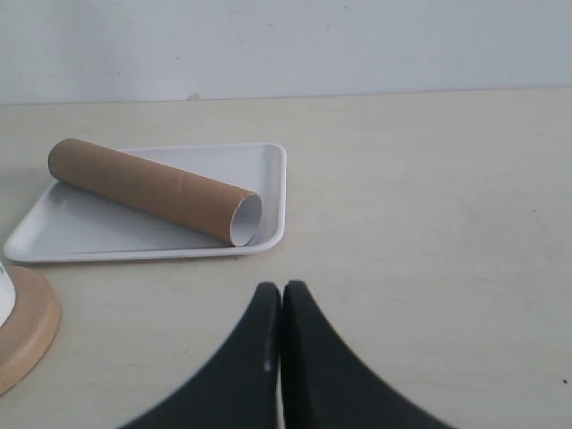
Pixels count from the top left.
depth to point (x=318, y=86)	26.4 inches.
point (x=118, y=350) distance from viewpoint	12.7 inches.
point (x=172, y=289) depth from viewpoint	14.5 inches.
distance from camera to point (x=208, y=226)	15.1 inches.
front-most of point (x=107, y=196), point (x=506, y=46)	Point (x=107, y=196).
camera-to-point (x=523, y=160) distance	19.0 inches.
